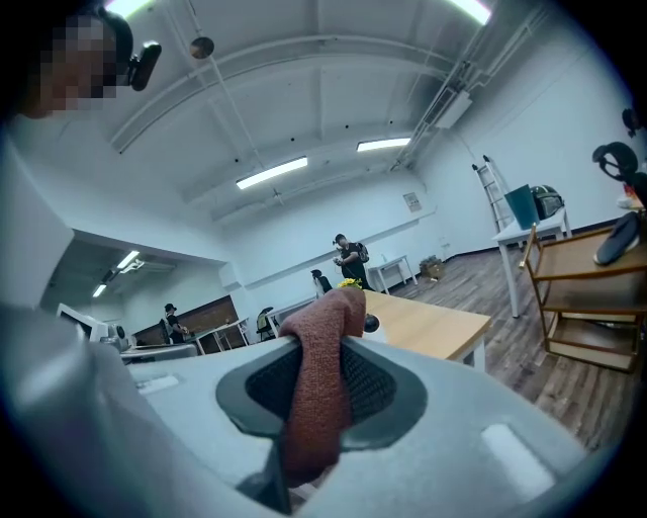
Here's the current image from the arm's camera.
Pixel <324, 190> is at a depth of 3.64 m.
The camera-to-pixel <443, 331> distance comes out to 0.36 m.
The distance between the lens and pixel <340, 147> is 2.54 m.
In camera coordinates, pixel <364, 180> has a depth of 3.73 m.
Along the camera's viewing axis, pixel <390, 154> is 3.35 m out.
